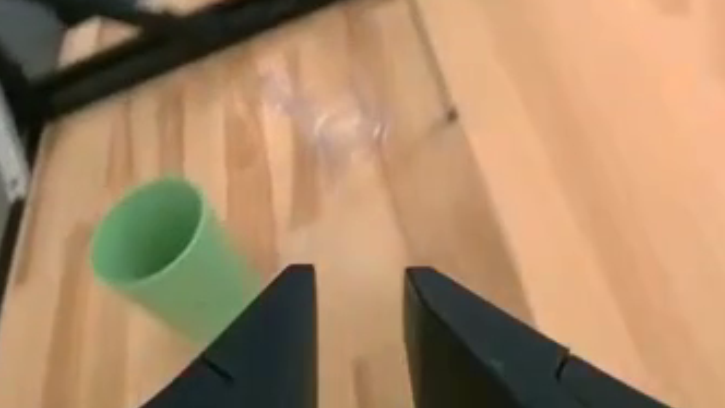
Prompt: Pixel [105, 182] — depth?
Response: 691 mm

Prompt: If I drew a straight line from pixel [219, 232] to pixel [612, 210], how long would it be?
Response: 249 mm

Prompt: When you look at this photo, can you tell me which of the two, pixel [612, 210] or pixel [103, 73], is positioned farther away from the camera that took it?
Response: pixel [103, 73]

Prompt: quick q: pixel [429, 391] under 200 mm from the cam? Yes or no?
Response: yes

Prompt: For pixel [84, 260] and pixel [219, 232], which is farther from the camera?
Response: pixel [84, 260]

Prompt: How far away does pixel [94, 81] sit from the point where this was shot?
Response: 786 mm

